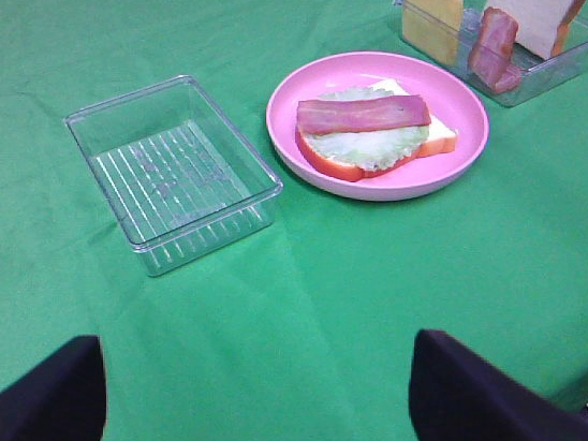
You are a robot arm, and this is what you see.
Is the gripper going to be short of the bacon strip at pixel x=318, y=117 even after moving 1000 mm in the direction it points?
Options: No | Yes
No

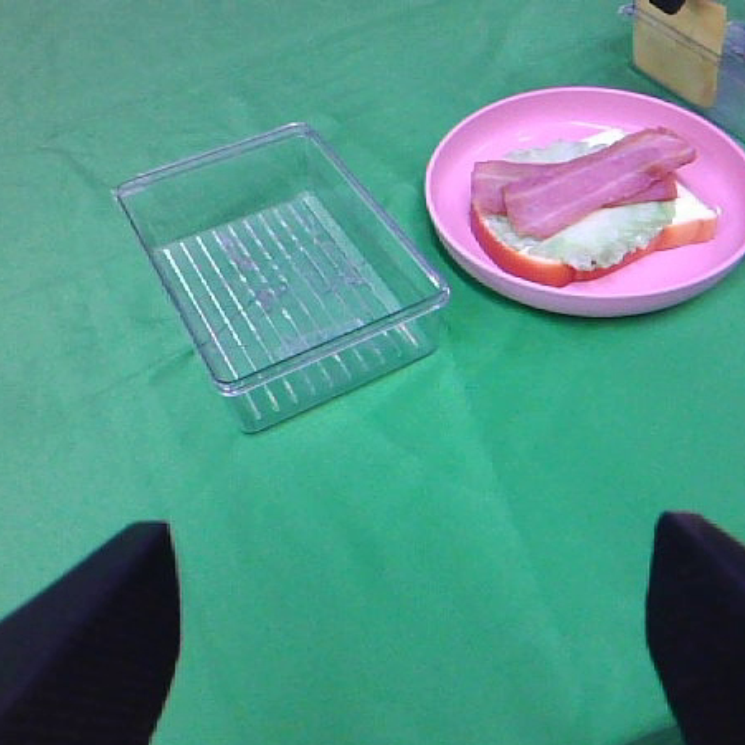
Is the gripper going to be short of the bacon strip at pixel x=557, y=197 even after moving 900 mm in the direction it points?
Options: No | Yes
No

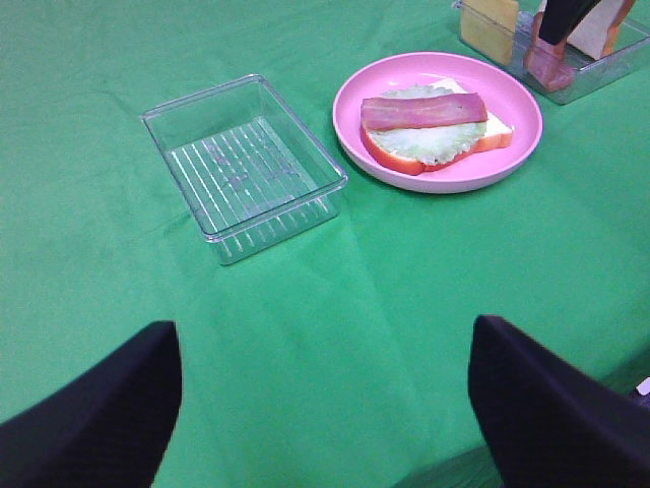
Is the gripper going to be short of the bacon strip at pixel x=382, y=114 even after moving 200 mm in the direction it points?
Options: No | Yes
Yes

